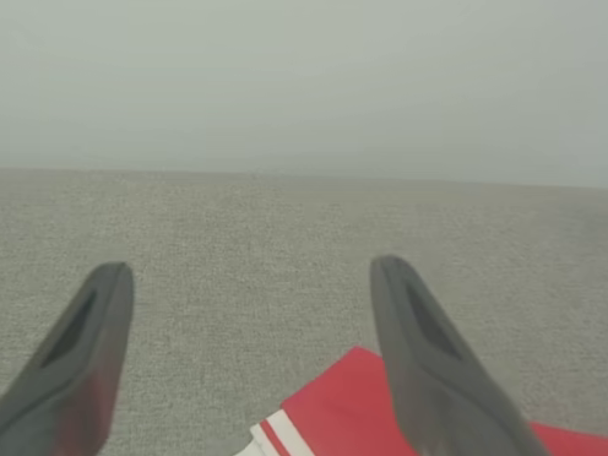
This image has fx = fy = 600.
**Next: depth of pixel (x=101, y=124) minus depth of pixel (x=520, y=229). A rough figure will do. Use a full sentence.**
Depth-wise, pixel (x=101, y=124) exceeds pixel (x=520, y=229) by 17 cm.

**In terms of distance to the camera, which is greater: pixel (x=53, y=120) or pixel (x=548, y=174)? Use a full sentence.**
From the camera's viewpoint, the farther of pixel (x=53, y=120) and pixel (x=548, y=174) is pixel (x=548, y=174).

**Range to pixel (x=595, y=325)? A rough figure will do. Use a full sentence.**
From where the picture was taken, pixel (x=595, y=325) is about 36 cm away.

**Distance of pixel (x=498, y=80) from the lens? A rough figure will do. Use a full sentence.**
The distance from the camera to pixel (x=498, y=80) is 67 cm.

